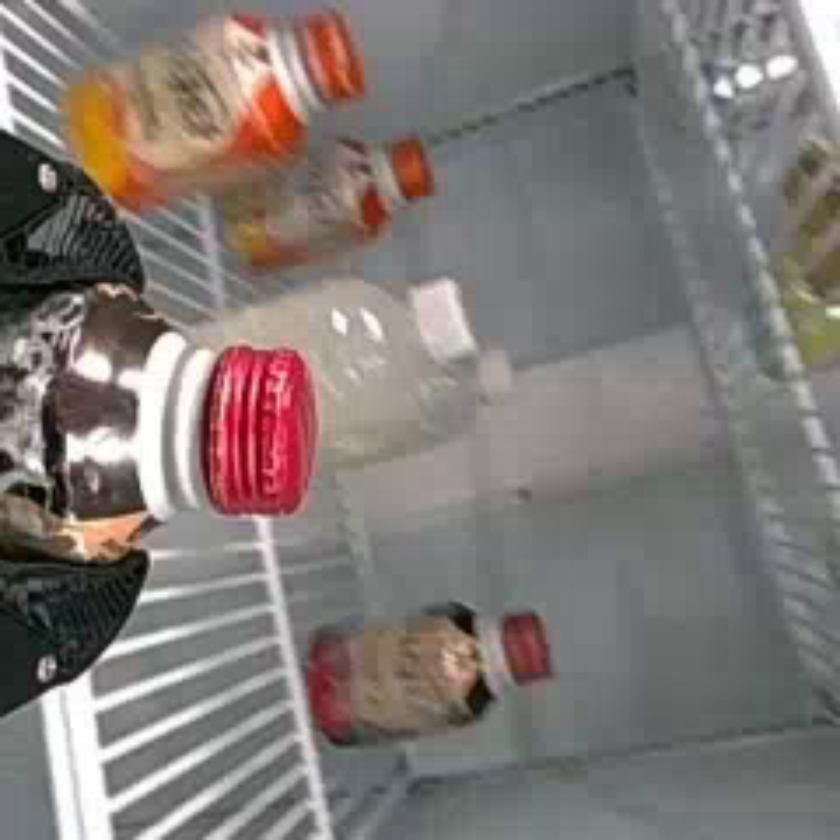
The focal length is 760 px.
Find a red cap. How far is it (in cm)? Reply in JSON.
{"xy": [260, 393], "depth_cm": 16.5}
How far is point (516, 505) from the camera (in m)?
0.576
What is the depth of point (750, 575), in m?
0.520
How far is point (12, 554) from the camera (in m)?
0.157
